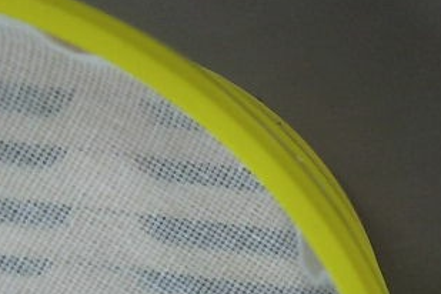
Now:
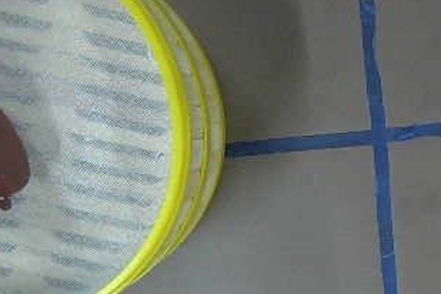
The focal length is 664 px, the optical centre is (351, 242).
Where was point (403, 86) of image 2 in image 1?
out of view
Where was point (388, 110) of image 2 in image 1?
out of view
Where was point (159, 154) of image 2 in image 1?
out of view
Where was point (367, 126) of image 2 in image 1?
out of view
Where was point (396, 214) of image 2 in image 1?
out of view
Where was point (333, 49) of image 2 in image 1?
out of view
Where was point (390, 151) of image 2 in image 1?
out of view
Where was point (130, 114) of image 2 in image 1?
out of view
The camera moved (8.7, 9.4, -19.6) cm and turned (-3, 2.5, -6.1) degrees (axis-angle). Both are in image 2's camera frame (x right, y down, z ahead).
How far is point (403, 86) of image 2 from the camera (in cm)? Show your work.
Same point in image 1: out of view, so can't triangulate
Depth by eye ~ 45.0 cm
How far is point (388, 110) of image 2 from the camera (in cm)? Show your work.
Same point in image 1: out of view, so can't triangulate
Depth by eye ~ 45.3 cm
